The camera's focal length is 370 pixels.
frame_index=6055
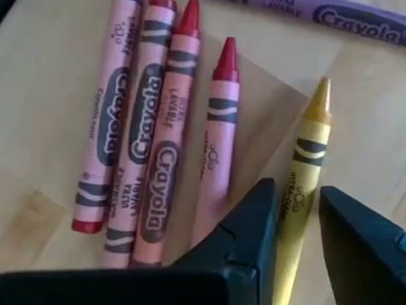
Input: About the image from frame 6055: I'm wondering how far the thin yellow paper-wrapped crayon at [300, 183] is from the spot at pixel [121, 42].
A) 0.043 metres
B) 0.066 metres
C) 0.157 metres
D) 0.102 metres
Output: B
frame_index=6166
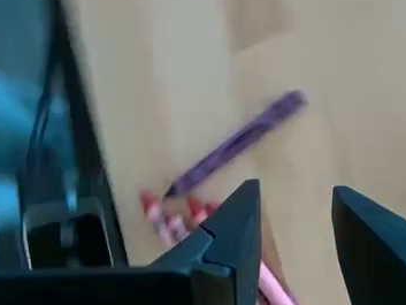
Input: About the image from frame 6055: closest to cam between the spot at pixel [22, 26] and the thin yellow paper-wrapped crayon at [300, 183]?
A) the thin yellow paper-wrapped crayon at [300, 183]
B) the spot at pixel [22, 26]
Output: A
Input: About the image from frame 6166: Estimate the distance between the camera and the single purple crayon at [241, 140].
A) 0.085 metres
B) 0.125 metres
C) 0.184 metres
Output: C
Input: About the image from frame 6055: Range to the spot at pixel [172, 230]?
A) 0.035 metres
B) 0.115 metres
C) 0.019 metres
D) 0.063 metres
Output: B
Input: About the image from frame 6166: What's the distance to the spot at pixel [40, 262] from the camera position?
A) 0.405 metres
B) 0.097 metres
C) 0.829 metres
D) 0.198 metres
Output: D
